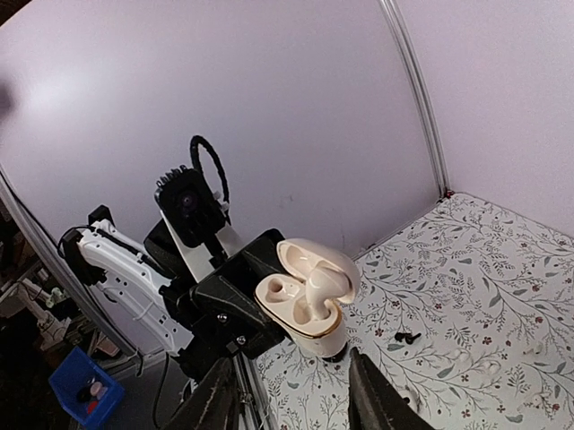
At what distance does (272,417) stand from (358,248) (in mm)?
515

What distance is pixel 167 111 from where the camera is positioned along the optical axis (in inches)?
23.38

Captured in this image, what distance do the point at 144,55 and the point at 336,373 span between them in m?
0.737

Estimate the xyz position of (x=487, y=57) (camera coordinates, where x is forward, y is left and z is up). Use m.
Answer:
(0.489, -0.418, 0.326)

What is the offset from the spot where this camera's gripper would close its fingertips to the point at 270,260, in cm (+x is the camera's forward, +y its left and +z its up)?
(10.3, 1.3, 2.2)

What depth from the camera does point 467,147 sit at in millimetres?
689

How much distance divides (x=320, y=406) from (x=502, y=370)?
1.016 feet

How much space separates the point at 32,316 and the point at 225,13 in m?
1.334

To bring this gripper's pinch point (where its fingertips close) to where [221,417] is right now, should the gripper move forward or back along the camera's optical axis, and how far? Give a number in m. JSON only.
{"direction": "back", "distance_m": 0.024}

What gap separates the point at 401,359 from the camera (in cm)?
46.8

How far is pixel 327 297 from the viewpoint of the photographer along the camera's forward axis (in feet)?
0.415

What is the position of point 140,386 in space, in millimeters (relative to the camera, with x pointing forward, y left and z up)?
(640, 381, -447)

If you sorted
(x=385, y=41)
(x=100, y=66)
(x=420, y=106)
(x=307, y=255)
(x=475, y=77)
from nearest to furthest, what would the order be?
(x=307, y=255) < (x=100, y=66) < (x=475, y=77) < (x=385, y=41) < (x=420, y=106)

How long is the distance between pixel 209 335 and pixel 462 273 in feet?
1.812

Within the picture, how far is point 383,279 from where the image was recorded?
659mm

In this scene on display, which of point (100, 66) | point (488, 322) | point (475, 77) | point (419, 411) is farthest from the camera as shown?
point (475, 77)

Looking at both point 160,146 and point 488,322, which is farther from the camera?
point 160,146

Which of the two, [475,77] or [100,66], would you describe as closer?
[100,66]

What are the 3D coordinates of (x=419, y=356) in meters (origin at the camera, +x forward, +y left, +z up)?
(0.458, -0.228, -0.248)

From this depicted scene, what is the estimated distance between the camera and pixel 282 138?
687mm

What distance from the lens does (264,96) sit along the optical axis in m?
0.644

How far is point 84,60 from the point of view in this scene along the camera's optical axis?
19.57 inches

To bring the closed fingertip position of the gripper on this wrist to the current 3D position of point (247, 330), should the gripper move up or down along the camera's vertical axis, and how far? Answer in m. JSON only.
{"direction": "down", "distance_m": 0.025}

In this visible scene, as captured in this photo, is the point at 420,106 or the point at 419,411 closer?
the point at 419,411

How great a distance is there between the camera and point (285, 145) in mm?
695

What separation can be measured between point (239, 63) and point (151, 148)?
0.869 ft

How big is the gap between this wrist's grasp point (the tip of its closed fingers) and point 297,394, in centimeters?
48.6
